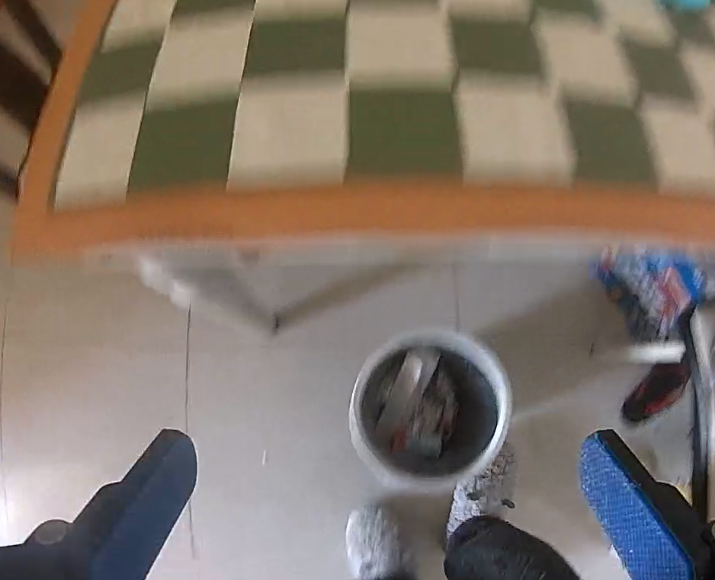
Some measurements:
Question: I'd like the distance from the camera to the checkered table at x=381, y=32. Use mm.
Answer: The distance from the camera to the checkered table at x=381, y=32 is 308 millimeters.

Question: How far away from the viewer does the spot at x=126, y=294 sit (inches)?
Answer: The spot at x=126, y=294 appears at a camera distance of 40.7 inches.

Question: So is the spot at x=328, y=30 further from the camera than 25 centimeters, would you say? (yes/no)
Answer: Yes.

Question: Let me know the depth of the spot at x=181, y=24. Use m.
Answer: In this image, the depth of the spot at x=181, y=24 is roughly 0.320 meters.

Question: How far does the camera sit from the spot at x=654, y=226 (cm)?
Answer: The z-distance from the camera to the spot at x=654, y=226 is 26.4 centimeters.

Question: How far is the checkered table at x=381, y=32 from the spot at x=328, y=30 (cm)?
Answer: The 3D distance between the checkered table at x=381, y=32 and the spot at x=328, y=30 comes to 4.0 centimeters.

